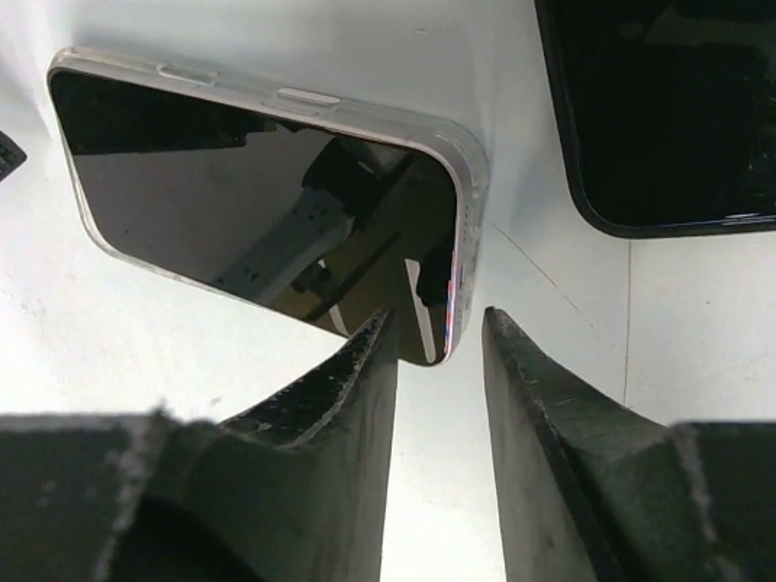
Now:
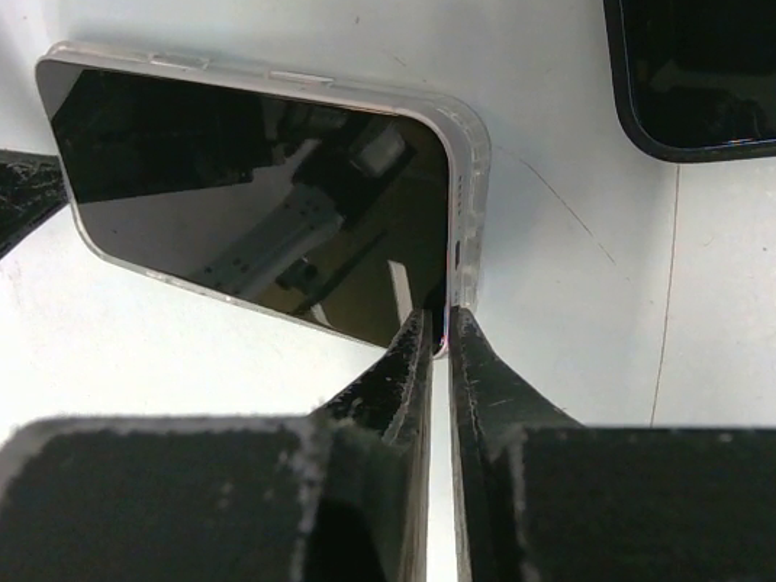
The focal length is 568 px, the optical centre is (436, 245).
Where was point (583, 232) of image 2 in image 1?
[551, 286]
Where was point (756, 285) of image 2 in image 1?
[702, 332]
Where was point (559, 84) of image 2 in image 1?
[522, 163]
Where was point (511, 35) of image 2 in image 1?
[477, 120]
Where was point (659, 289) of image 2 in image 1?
[619, 334]
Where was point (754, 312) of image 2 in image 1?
[702, 354]
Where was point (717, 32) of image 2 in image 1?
[651, 133]
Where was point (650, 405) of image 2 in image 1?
hidden
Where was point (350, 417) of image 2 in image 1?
on the gripper
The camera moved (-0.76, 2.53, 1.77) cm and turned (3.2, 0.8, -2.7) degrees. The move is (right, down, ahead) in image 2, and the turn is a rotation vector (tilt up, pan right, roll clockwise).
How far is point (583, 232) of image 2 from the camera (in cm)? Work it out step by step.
In image 1: (551, 286)
Lens distortion: small
Without the rotation = (551, 286) rotated by (-3.2, -0.8, 2.7) degrees = (541, 323)
Parallax in y = 323 − 232 = 91 px
Pixels from centre = 323 − 245 = 78 px
Depth = (focal length × move down − pixels from centre × move ahead) ÷ parallax = (568 × 2.53 − 78 × 1.77) ÷ 91 = (1437.04 − 138.06) ÷ 91 = 1298.98 ÷ 91 = 14.3 cm
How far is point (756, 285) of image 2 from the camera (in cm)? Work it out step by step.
In image 1: (702, 332)
Lens distortion: small
Without the rotation = (702, 332) rotated by (-3.2, -0.8, 2.7) degrees = (690, 376)
Parallax in y = 376 − 285 = 91 px
Pixels from centre = 376 − 245 = 131 px
Depth = (focal length × move down − pixels from centre × move ahead) ÷ parallax = (568 × 2.53 − 131 × 1.77) ÷ 91 = (1437.04 − 231.87) ÷ 91 = 1205.17 ÷ 91 = 13.2 cm
